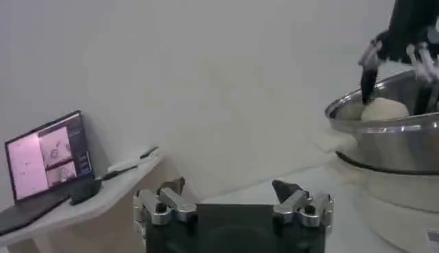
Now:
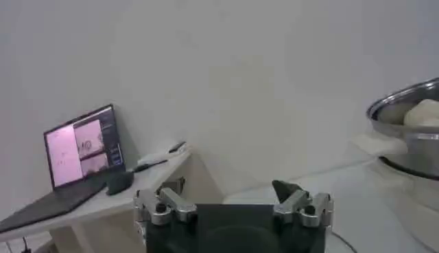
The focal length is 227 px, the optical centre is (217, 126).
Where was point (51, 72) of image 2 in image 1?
[12, 77]
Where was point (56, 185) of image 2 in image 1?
[18, 197]
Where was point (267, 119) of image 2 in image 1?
[238, 121]
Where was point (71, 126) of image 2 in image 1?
[36, 134]
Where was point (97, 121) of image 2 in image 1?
[64, 128]
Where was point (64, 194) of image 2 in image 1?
[25, 206]
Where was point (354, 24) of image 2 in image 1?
[317, 28]
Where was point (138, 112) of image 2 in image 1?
[107, 118]
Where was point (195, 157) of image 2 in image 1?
[167, 162]
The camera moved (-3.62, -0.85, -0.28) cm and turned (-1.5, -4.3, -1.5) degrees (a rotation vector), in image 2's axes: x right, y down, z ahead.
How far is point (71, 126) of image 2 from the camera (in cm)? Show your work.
In image 1: (36, 134)
Lens distortion: small
With the camera's turn undone = (36, 134) rotated by (1.5, 4.3, 1.5) degrees = (62, 124)
Parallax in x = 62 − 71 = -9 px, too small to triangulate
Estimated depth ≈ 90.0 cm
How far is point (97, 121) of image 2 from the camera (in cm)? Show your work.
In image 1: (64, 128)
Lens distortion: small
With the camera's turn undone = (64, 128) rotated by (1.5, 4.3, 1.5) degrees = (88, 118)
Parallax in x = 88 − 97 = -9 px, too small to triangulate
Estimated depth ≈ 85.7 cm
